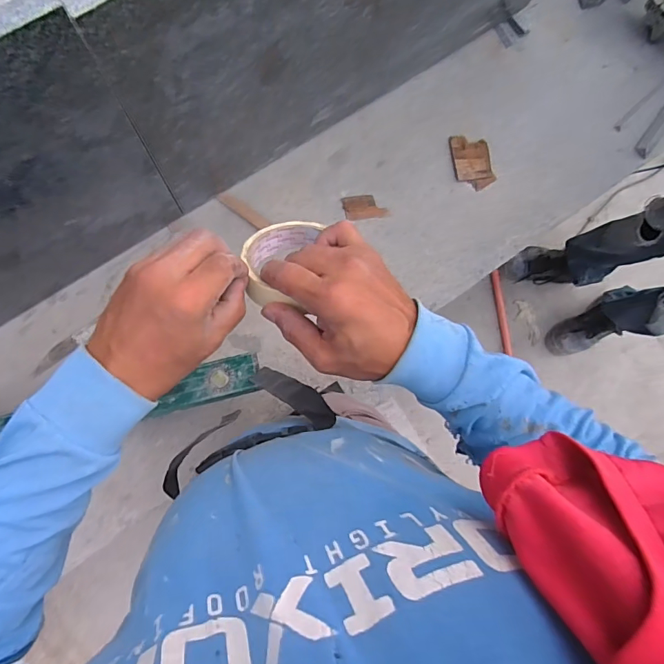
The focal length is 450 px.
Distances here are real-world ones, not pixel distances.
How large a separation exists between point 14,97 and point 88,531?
72.6cm

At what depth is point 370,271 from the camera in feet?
1.000

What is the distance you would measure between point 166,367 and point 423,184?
0.735 meters

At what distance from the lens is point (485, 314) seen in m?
1.540

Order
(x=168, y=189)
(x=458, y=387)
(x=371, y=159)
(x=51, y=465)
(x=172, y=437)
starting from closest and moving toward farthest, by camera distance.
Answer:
(x=51, y=465) < (x=458, y=387) < (x=168, y=189) < (x=172, y=437) < (x=371, y=159)

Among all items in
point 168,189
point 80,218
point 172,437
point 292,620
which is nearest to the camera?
point 292,620

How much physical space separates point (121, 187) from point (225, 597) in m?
0.529

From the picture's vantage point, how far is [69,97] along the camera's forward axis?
0.370 m

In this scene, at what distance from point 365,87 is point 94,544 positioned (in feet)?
3.030

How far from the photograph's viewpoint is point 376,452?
339 mm

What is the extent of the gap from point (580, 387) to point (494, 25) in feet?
3.764

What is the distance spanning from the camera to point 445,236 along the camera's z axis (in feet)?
2.917

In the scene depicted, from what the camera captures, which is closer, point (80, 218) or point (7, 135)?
point (7, 135)

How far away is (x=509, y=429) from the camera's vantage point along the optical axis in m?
0.326

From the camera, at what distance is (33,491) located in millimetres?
252

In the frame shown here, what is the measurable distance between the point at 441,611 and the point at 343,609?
0.043 meters

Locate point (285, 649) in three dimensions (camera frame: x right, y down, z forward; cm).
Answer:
(-2.0, 13.1, 19.0)

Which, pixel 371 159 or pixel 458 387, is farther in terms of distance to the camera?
pixel 371 159

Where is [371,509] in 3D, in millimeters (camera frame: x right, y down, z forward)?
(21, 100, 259)

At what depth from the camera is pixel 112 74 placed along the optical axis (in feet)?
1.238

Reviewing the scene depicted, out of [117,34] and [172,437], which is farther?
[172,437]

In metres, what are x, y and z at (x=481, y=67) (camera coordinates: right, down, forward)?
(0.299, -0.536, 0.918)

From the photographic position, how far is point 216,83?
497 mm
